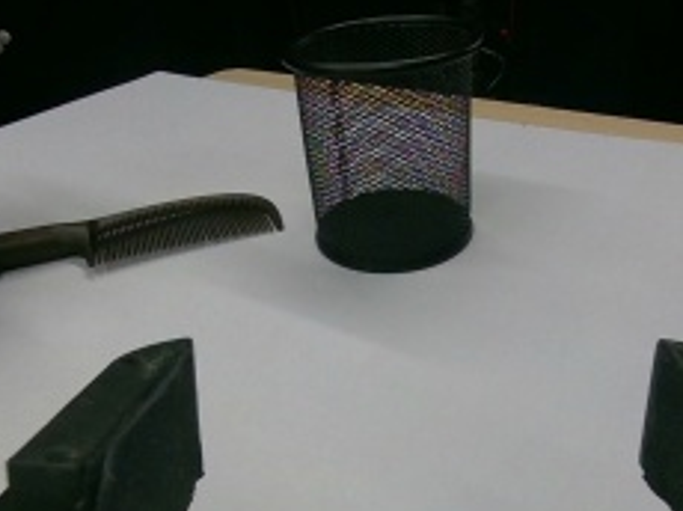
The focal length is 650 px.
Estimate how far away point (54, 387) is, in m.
0.266
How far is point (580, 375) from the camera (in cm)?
24.6
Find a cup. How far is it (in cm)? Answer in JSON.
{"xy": [387, 138], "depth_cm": 27.4}
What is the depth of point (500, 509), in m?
0.201
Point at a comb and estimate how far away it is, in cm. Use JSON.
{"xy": [135, 233], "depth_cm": 35.6}
